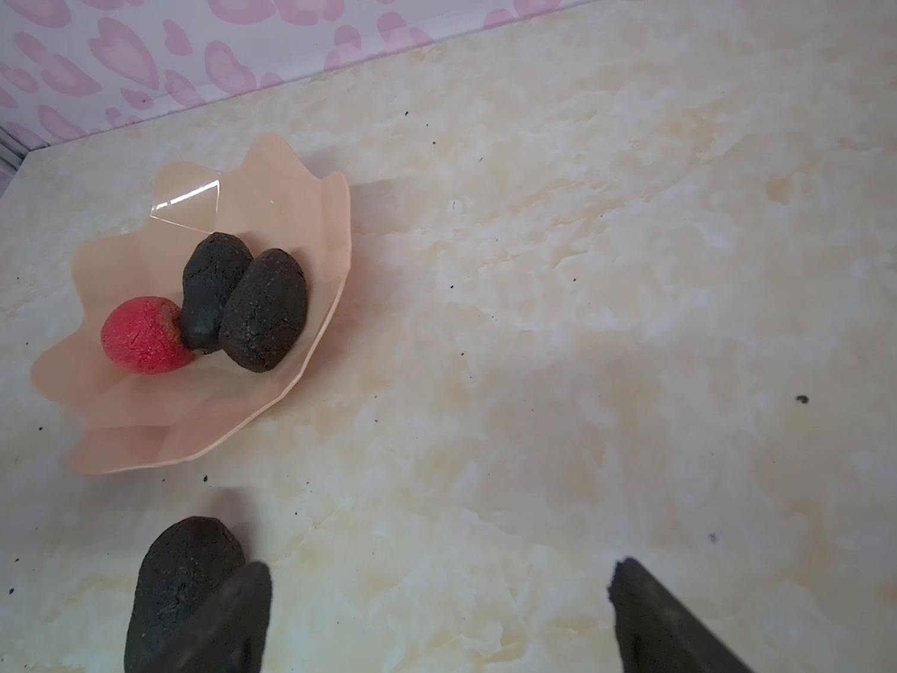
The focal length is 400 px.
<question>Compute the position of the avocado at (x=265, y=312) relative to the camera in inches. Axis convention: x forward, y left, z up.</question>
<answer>(10.7, 4.6, 1.0)</answer>
